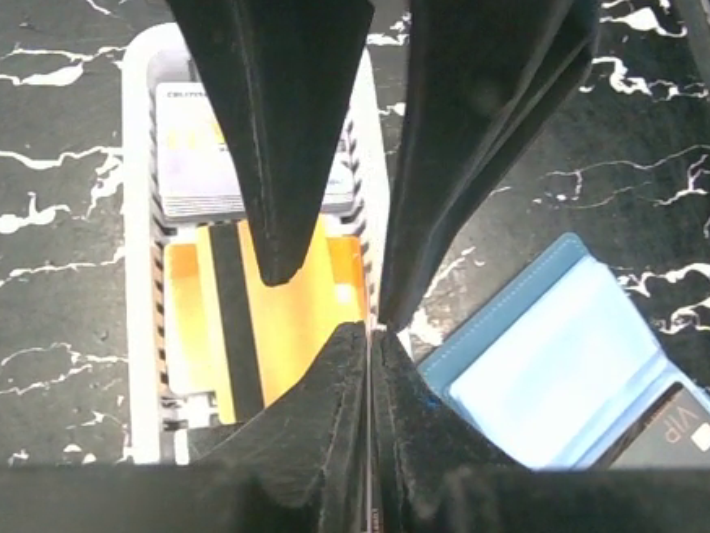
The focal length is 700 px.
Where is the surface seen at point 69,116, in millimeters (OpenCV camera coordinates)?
(-134, -71, 333)

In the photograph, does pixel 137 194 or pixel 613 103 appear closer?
pixel 137 194

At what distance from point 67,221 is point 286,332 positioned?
11.3cm

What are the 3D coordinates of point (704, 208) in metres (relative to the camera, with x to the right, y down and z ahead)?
(0.187, -0.031, 0.367)

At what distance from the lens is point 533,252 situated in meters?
0.348

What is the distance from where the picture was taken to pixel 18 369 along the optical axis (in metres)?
0.303

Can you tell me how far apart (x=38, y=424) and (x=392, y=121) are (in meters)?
0.214

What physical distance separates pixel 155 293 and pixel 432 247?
17.7 centimetres

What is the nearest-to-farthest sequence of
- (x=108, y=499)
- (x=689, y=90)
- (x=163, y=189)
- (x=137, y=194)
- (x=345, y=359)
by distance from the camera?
(x=108, y=499), (x=345, y=359), (x=137, y=194), (x=163, y=189), (x=689, y=90)

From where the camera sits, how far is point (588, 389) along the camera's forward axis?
12.54 inches

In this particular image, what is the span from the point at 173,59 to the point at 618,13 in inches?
9.75

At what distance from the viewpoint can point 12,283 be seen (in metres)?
0.312

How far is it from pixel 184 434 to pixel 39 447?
0.060 m

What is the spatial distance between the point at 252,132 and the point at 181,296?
0.175 m

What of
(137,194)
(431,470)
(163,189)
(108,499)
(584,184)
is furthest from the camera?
(584,184)

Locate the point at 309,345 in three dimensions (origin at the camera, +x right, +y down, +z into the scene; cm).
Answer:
(-1.9, 3.4, 30.3)

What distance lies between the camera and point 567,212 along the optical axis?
0.356 meters

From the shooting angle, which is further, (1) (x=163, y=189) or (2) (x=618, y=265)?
(2) (x=618, y=265)

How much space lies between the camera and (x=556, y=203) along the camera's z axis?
1.169 feet

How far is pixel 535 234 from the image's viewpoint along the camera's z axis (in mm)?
351

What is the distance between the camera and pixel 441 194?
129mm

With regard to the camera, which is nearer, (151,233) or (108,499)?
(108,499)

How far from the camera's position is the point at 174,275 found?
30.4 centimetres
